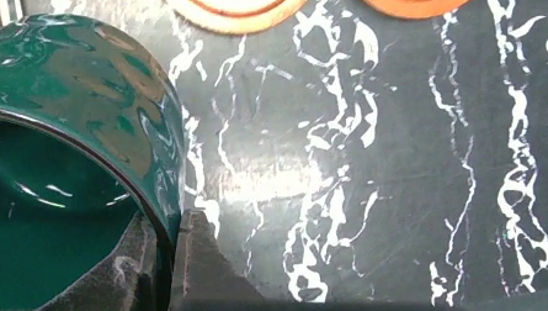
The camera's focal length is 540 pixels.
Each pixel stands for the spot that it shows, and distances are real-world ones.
pixel (166, 262) → pixel (458, 263) length: 31.9 centimeters
pixel (458, 263) distance from viewpoint: 39.4 centimeters
pixel (336, 130) z-depth: 35.6 centimeters
pixel (462, 233) or pixel (166, 262) farther away: pixel (462, 233)
distant one of pixel (457, 67), pixel (207, 256): pixel (457, 67)
pixel (528, 66) depth from viewpoint: 37.8 centimeters
direct distance pixel (462, 233)–pixel (457, 67): 11.5 centimeters
